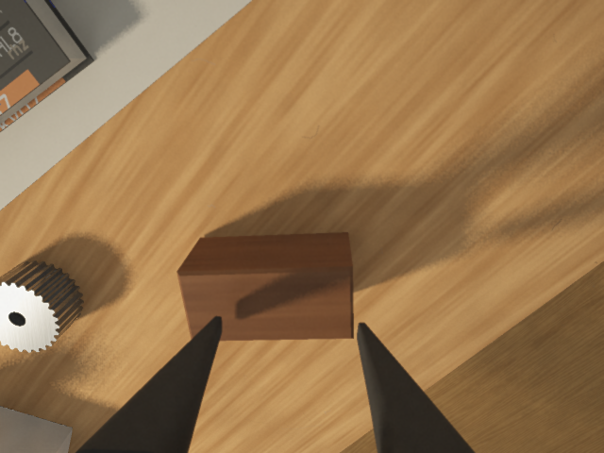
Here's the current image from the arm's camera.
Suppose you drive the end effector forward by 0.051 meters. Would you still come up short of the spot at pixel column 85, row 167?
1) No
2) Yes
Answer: 1
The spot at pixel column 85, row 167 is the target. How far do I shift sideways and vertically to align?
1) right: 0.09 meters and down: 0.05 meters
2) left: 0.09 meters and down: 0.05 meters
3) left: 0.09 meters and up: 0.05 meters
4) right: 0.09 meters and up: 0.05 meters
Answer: 3
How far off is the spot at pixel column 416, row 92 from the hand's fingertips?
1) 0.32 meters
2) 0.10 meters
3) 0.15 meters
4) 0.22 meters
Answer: 2
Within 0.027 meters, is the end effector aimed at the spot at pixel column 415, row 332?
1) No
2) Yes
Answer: 1
